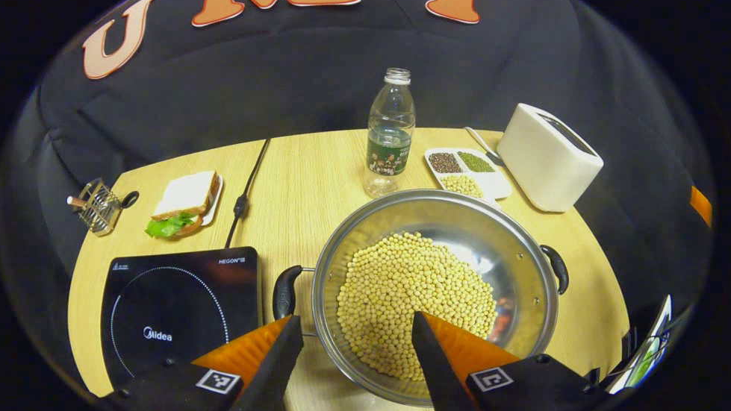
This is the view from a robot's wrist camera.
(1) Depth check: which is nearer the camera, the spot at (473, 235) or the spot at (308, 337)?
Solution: the spot at (308, 337)
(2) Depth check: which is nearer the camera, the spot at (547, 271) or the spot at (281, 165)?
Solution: the spot at (547, 271)
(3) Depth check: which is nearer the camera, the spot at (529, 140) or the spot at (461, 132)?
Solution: the spot at (529, 140)
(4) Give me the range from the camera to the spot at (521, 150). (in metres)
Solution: 0.681 m
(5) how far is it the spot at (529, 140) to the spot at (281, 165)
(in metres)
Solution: 0.848 m
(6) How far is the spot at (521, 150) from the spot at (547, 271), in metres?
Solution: 0.535 m
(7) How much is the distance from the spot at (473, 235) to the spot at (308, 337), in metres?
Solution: 0.417 m
